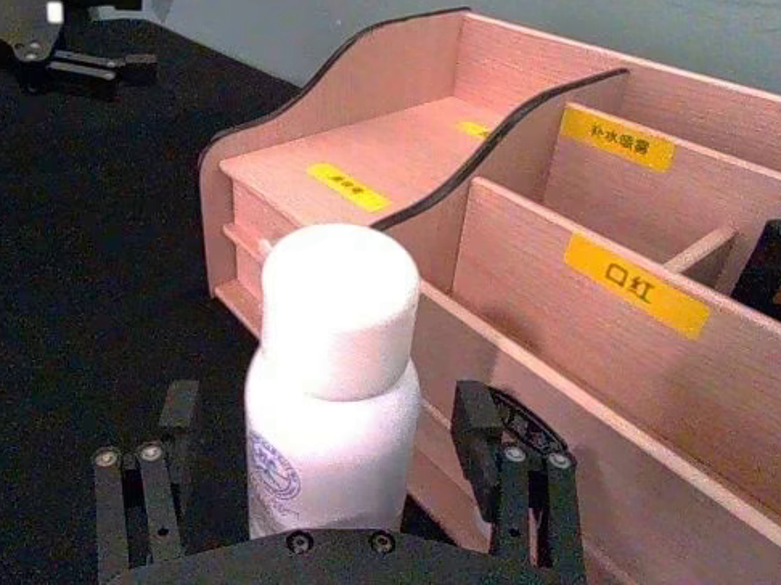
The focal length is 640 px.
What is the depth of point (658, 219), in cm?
26.3
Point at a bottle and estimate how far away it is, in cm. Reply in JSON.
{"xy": [331, 384], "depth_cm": 13.6}
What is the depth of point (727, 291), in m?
0.242
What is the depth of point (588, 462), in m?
0.180
